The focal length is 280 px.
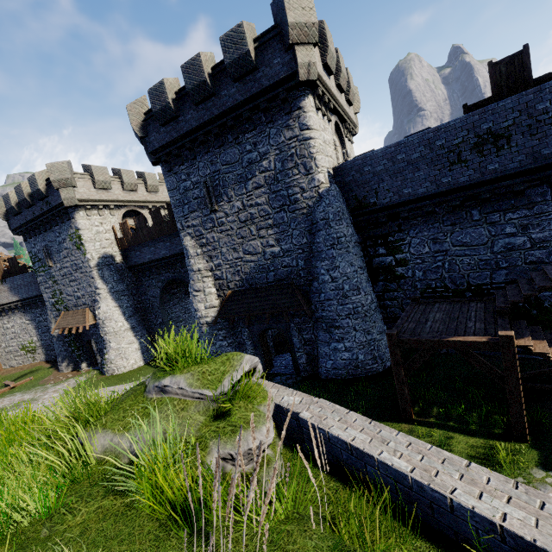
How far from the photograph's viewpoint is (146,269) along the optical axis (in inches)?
941

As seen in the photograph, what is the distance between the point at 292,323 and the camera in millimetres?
15070

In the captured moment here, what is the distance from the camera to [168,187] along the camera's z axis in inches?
668

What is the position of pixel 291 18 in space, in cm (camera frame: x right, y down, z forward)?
(60, -1028, 1102)

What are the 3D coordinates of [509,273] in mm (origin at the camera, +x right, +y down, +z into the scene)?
(9503, -88, 11242)

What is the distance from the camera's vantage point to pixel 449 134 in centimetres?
1090

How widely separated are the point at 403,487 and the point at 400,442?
0.45 metres

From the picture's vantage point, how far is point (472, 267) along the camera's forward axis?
11.9 meters

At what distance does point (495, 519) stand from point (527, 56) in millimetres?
14333

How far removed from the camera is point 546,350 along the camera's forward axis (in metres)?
7.22

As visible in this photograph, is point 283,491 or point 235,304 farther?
point 235,304

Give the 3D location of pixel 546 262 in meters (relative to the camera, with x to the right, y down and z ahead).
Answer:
(10.29, -0.51, 10.51)

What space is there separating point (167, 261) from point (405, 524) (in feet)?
73.5

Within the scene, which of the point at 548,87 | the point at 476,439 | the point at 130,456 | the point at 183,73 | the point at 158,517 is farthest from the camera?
the point at 183,73

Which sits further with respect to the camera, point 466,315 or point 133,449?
point 466,315

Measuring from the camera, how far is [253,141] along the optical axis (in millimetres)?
13883

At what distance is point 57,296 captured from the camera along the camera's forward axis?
25797 millimetres

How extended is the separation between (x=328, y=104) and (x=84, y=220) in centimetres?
2028

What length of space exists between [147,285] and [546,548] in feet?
87.2

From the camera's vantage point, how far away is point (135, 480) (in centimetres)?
318

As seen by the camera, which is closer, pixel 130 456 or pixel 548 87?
pixel 130 456

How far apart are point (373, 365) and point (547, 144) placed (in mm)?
10419

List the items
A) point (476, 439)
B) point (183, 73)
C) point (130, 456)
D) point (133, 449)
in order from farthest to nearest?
point (183, 73) → point (476, 439) → point (133, 449) → point (130, 456)
